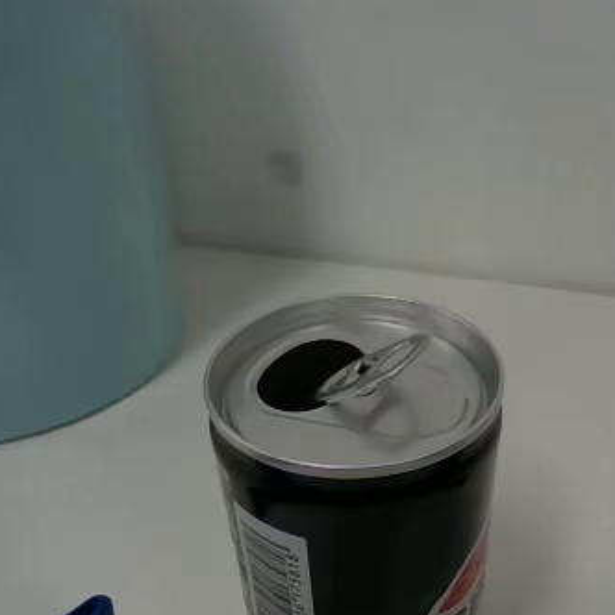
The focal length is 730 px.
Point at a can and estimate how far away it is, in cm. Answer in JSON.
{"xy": [356, 536], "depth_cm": 11.7}
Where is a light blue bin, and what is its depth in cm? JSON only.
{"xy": [47, 121], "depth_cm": 22.7}
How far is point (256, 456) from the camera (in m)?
0.114
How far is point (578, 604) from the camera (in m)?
0.212
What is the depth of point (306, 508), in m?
0.114
